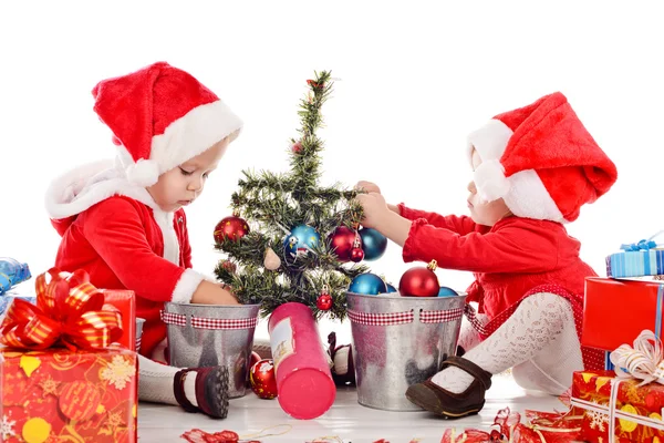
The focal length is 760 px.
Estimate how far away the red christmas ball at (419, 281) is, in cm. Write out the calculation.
Endpoints: (398, 283), (439, 284)
Physical span ≈ 8.4 cm
Apparent span = sqrt((439 - 398)^2 + (284 - 283)^2) = 41 px
Depth = focal length * physical span / apparent span = 760 * 8.4 / 41 = 155.7 cm
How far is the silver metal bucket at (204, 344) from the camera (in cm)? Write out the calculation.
Endpoints: (161, 318), (258, 318)
Physical span ≈ 20.3 cm
Apparent span = 258 - 161 = 97 px
Depth = focal length * physical span / apparent span = 760 * 20.3 / 97 = 159.1 cm
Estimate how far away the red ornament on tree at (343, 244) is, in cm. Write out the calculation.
Endpoints: (343, 225), (343, 262)
Physical span ≈ 8.2 cm
Apparent span = 262 - 225 = 37 px
Depth = focal length * physical span / apparent span = 760 * 8.2 / 37 = 168.4 cm
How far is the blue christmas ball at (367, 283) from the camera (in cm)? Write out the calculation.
Endpoints: (348, 287), (386, 287)
Physical span ≈ 8.0 cm
Apparent span = 386 - 348 = 38 px
Depth = focal length * physical span / apparent span = 760 * 8.0 / 38 = 160.0 cm
